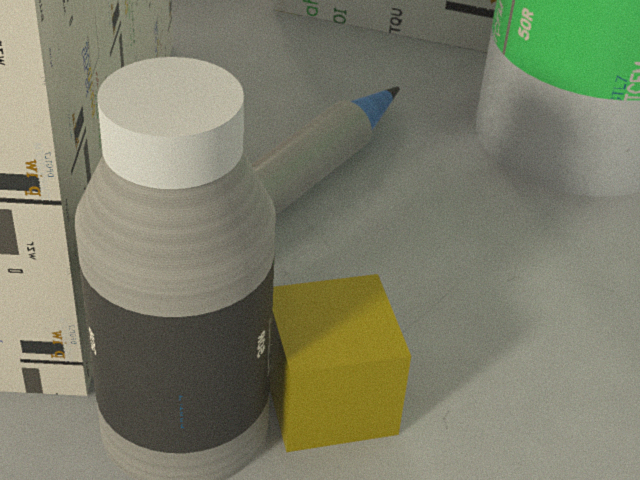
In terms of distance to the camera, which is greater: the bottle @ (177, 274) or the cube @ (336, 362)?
the cube

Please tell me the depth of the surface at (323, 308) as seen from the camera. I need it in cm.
around 27.9 cm

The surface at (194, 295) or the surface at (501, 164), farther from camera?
the surface at (501, 164)

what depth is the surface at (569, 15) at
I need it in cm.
around 33.6 cm

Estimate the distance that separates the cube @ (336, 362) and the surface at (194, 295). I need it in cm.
around 5.2 cm

